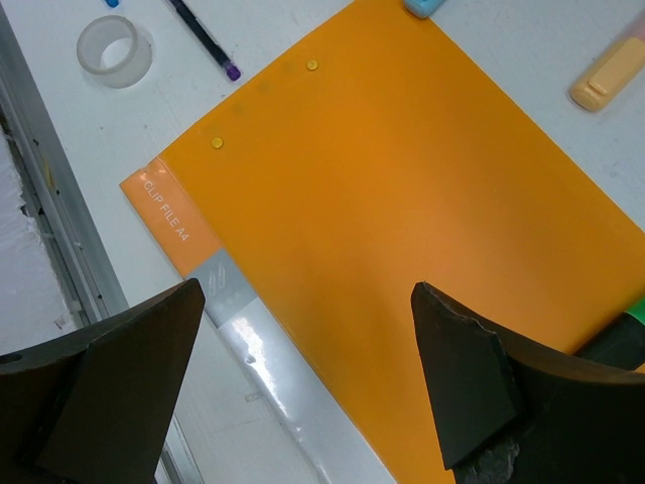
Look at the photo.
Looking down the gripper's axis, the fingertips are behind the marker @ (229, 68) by 21 centimetres.
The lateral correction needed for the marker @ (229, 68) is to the left.
